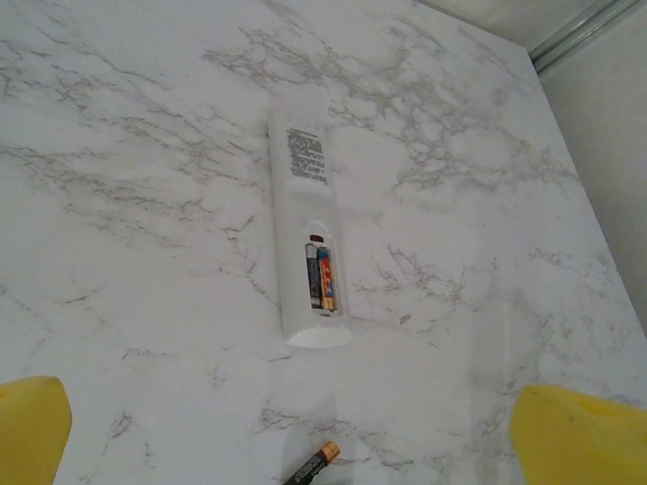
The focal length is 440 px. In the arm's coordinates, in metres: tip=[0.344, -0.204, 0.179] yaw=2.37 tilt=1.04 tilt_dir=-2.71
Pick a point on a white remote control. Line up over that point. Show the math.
White remote control: at (307, 220)
Spot straight below the gripper: (127, 435)
Error right in the image ≈ 0.096 m
Error up in the image ≈ 0.145 m
Image right, in the arm's axes = (cos(yaw), sin(yaw)) = (cos(2.37), sin(2.37)) = (-0.717, 0.697)
Image up, in the arm's axes = (-sin(yaw), cos(yaw)) = (-0.697, -0.717)
Move = error right · image right + error up · image up = 0.096 · (-0.717, 0.697) + 0.145 · (-0.697, -0.717) = (-0.170, -0.037) m
New position = tip + move = (0.344, -0.204) + (-0.170, -0.037) = (0.174, -0.241) m
Distance to move = √((-0.170)² + (-0.037)²) = 0.174 m
Lined up before the move (within 0.02 m)? 0.174 ≥ 0.02, so no
